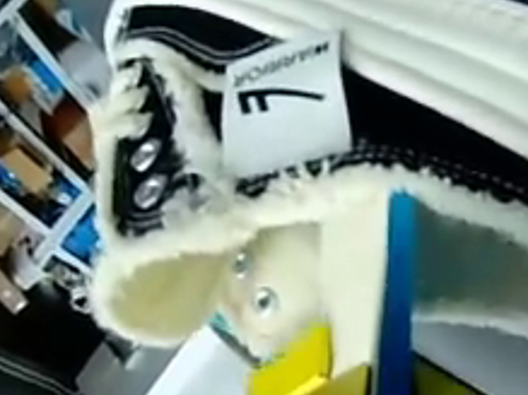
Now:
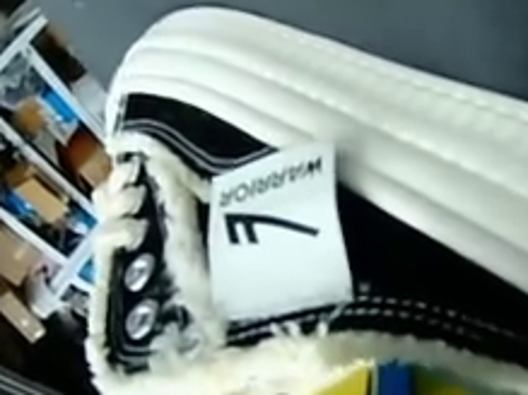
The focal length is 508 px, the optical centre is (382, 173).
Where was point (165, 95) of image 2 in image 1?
[171, 3]
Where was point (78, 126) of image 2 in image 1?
[63, 96]
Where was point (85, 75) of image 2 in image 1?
[73, 42]
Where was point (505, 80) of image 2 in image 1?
out of view
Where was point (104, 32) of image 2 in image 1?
out of view
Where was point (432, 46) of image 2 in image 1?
out of view
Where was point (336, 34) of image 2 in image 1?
out of view
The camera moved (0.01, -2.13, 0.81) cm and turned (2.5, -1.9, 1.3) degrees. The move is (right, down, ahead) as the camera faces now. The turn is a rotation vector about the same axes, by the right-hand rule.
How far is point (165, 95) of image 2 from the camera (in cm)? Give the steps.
Same point in image 1: (171, 3)
Lens distortion: too large to triangulate
Depth by eye ≈ 15.0 cm
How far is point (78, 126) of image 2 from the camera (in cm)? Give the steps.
Same point in image 1: (63, 96)
Lens distortion: too large to triangulate
Depth by eye ≈ 256.5 cm
